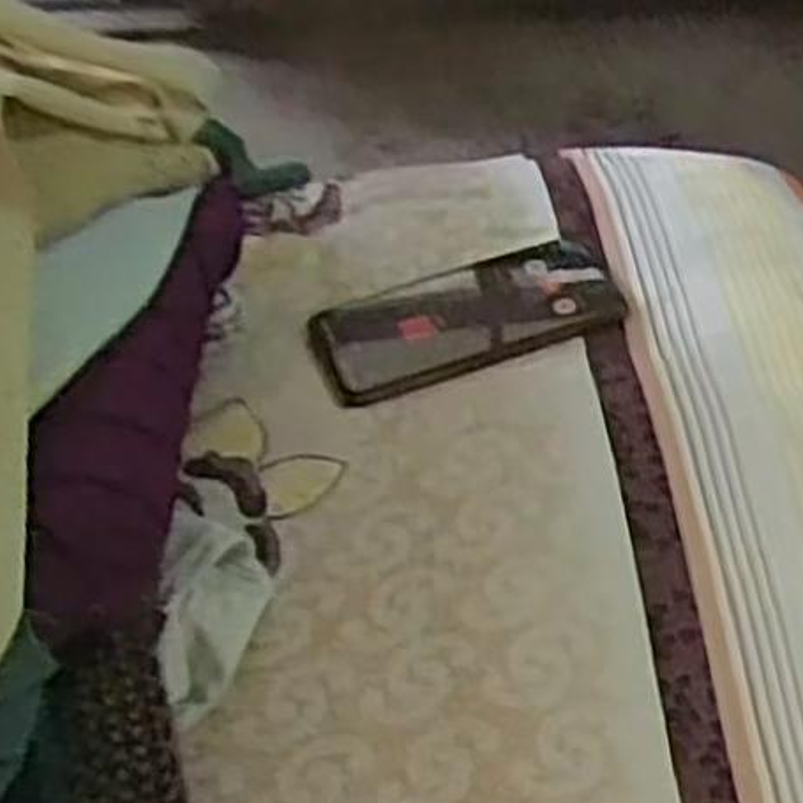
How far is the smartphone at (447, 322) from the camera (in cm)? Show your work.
Edge pixels: (318, 367), (608, 273)
Real size across the line of sight ~ 17.3 cm
Size in pixels = sqrt((608 - 318)**2 + (367 - 273)**2) = 305 px
Focal length ~ 1310 px
Depth = focal length * real size / size in pixels = 1310 * 17.3 / 305 = 74.3 cm
